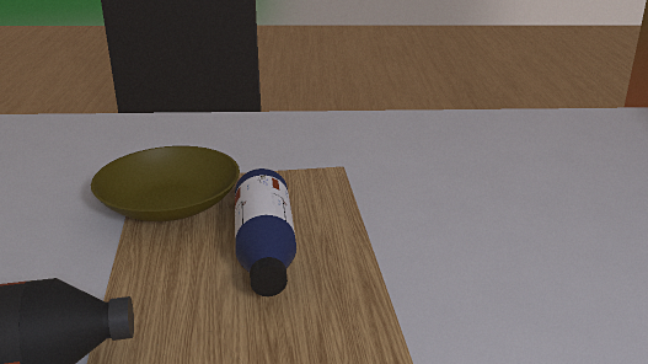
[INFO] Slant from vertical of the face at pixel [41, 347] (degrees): 17°
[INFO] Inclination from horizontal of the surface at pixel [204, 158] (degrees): 54°
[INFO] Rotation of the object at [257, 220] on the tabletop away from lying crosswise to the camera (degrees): 83°
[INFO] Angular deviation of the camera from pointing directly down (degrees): 62°
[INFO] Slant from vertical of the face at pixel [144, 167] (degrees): 45°
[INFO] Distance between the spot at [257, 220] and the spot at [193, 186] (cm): 18.4 cm
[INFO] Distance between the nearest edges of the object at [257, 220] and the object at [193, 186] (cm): 0.5 cm
